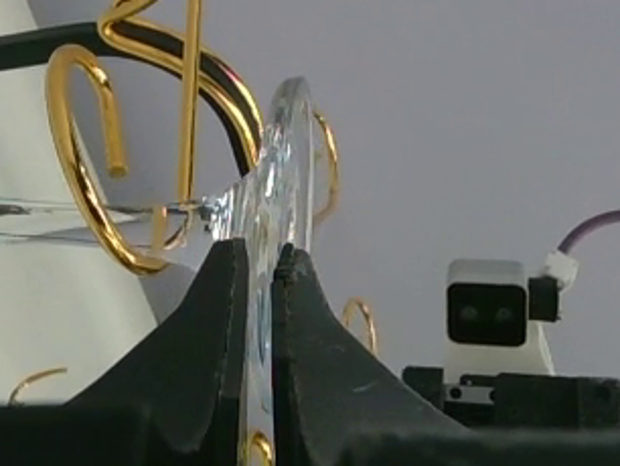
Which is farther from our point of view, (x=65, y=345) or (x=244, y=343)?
(x=65, y=345)

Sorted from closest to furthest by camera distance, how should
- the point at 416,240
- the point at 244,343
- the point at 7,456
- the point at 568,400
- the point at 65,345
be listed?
the point at 7,456
the point at 244,343
the point at 568,400
the point at 65,345
the point at 416,240

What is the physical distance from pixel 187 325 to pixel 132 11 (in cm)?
18.7

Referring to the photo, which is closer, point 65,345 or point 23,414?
point 23,414

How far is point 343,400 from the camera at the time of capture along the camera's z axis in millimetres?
80

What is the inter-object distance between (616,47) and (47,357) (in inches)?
20.34

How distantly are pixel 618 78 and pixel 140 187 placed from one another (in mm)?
455

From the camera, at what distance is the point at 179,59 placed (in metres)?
0.266

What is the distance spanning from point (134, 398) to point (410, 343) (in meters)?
0.768

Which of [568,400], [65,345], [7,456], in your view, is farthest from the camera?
[65,345]

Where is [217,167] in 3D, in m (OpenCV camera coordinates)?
(-0.091, -0.065, 0.772)

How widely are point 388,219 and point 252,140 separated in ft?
1.641

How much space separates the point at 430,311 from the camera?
2.652ft

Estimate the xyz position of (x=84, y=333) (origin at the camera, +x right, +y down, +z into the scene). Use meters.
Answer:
(-0.192, 0.085, 0.668)

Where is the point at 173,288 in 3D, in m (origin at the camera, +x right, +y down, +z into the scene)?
(-0.149, 0.060, 0.859)

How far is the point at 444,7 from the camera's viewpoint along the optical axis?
65.4 centimetres

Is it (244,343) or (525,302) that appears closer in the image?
(244,343)

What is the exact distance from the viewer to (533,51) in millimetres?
659

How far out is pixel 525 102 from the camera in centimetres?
68.3

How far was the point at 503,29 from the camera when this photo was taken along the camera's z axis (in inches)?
25.73

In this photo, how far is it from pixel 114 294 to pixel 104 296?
1.8 cm

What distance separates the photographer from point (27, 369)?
1.922 feet

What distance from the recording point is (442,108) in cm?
69.9
